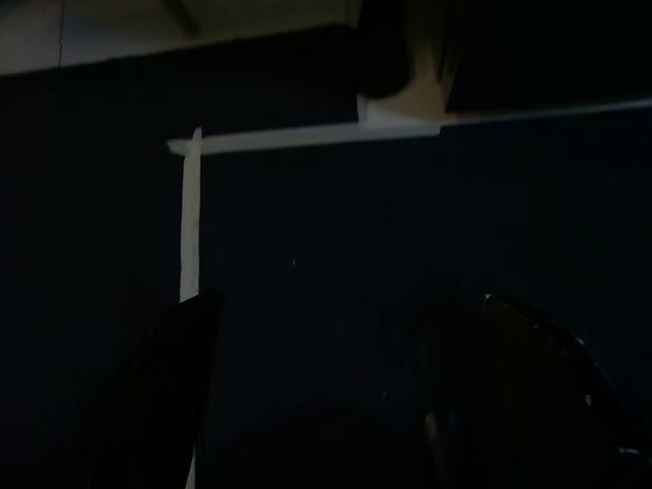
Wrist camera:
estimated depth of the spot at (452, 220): 41 cm
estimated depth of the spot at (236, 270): 44 cm
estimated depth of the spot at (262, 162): 45 cm
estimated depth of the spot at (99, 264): 46 cm
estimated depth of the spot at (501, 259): 40 cm
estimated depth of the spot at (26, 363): 46 cm
